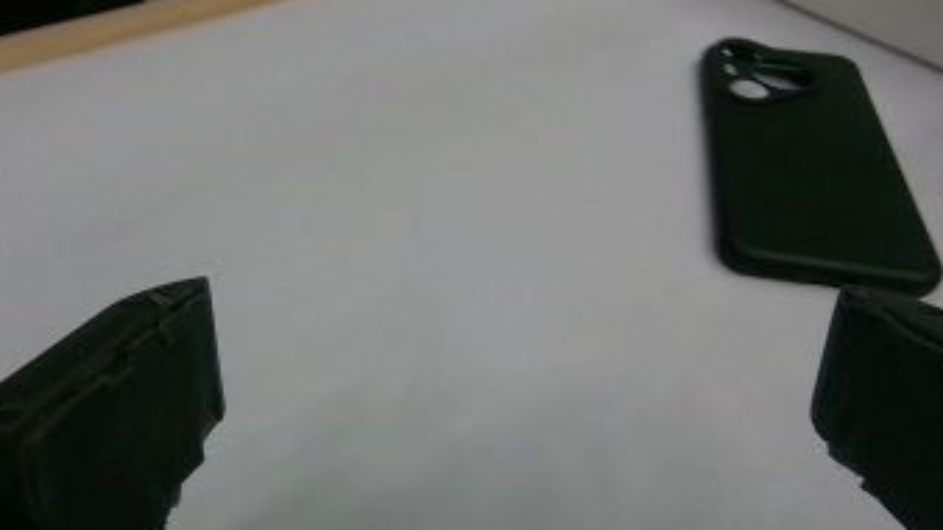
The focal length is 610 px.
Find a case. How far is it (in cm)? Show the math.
Location: (810, 179)
Endpoints: (708, 179), (897, 161)
Apparent size = √((897 − 708)² + (179 − 161)²) = 190 px
Actual size ≈ 8.1 cm
Depth = focal length × actual size ÷ apparent size = 610 × 8.1 ÷ 190 = 26.0 cm
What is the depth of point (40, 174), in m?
0.263
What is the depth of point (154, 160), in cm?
26.9
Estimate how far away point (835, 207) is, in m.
0.234
